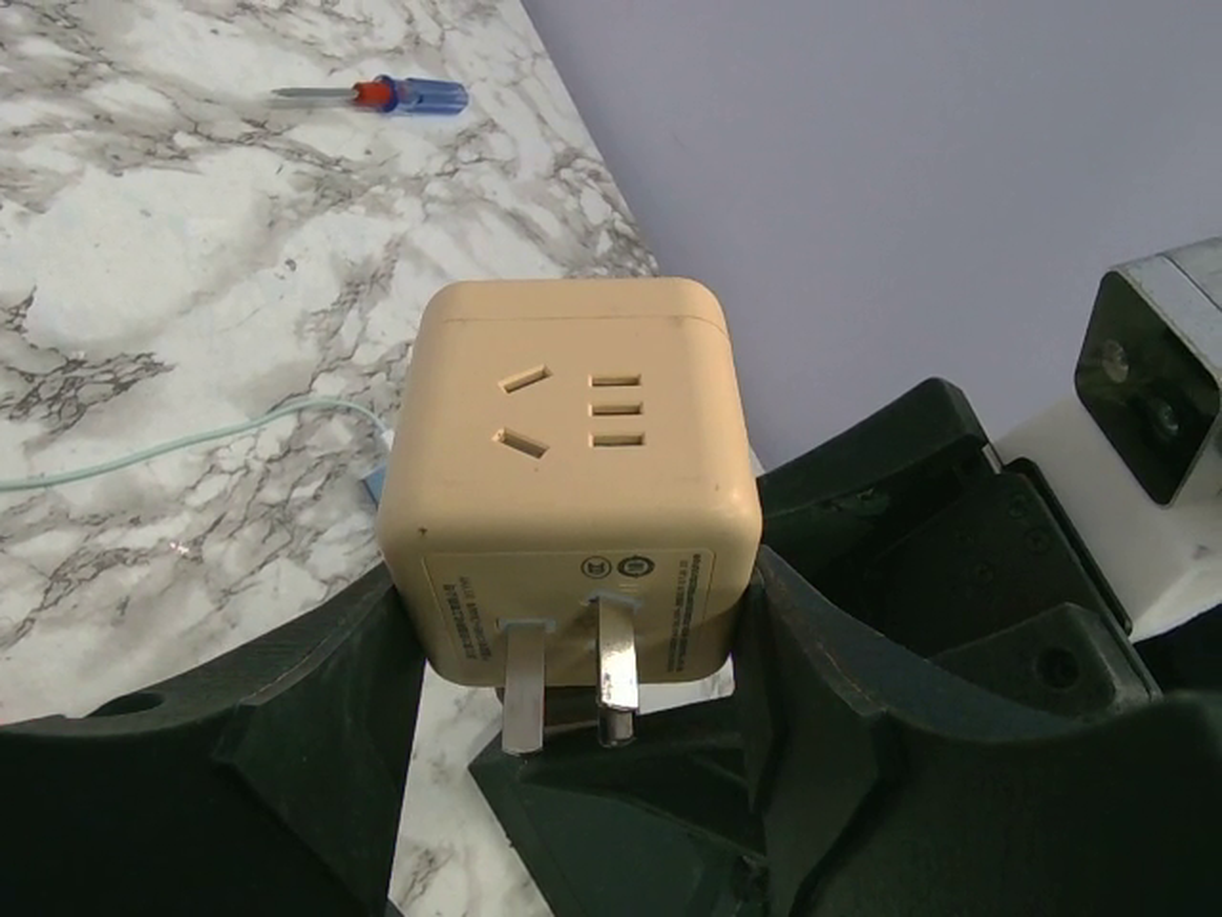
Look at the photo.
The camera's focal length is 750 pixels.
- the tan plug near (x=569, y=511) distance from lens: 4.1 in
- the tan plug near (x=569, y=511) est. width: 2.1 in
